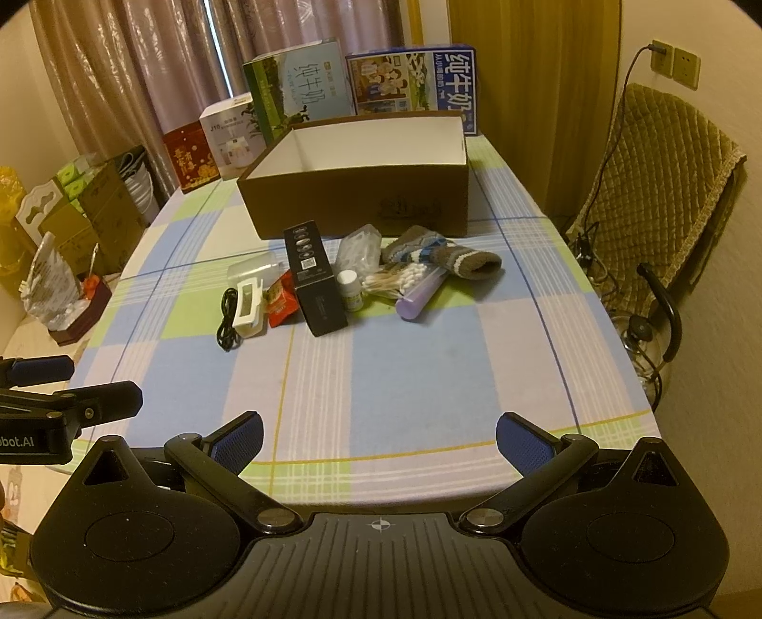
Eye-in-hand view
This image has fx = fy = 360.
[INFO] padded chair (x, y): (653, 191)
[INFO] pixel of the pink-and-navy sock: not in frame
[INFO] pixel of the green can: not in view
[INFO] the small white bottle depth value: 40.7 cm
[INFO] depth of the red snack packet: 42.3 cm
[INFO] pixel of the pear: pear not visible
